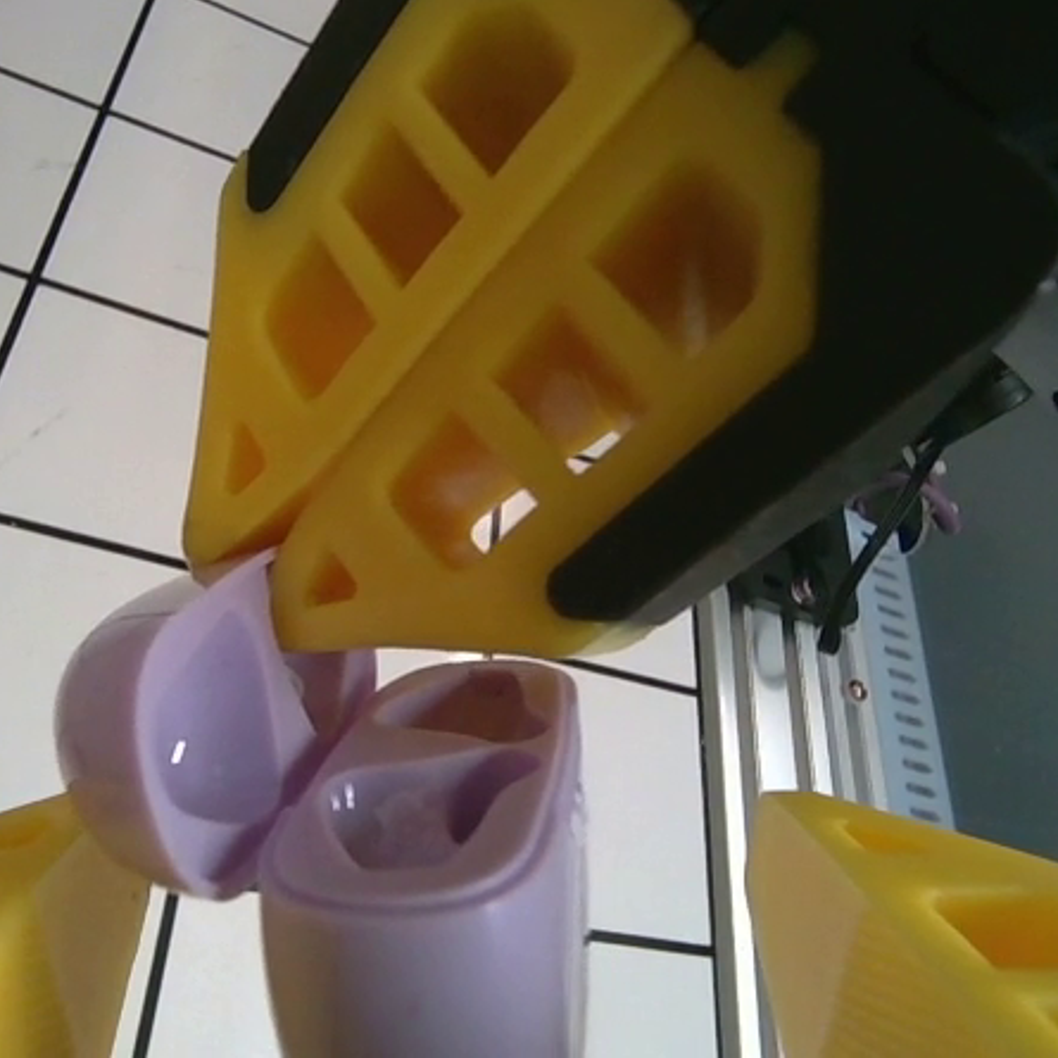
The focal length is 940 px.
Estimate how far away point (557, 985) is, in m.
0.06
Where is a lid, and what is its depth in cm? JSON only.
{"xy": [193, 731], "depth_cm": 6.8}
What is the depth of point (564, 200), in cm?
6.6
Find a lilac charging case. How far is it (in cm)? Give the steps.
Pixel: (400, 821)
Opposite edges: (77, 807), (578, 807)
Apparent span = 578 − 77 = 501 px
True span ≈ 3.6 cm
Depth = focal length × true span / apparent span = 940 × 3.6 / 501 = 6.8 cm
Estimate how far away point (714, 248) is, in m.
0.06
